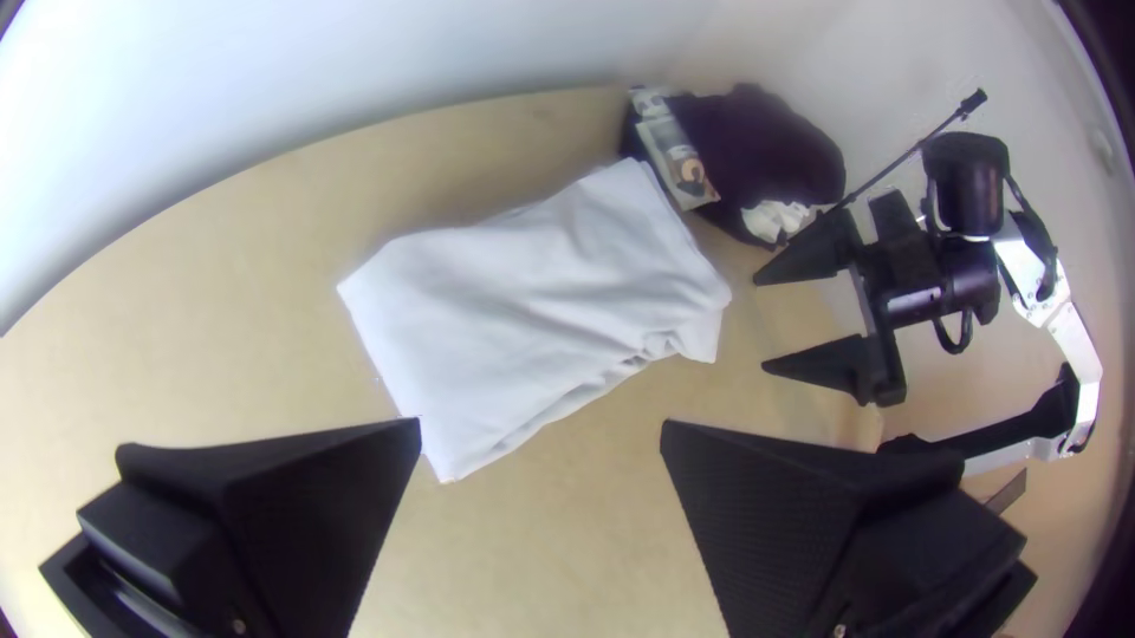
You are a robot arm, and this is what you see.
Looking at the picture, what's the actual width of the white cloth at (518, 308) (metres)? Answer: Approximately 0.162m
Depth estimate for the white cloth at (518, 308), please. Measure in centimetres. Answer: Approximately 28.4cm
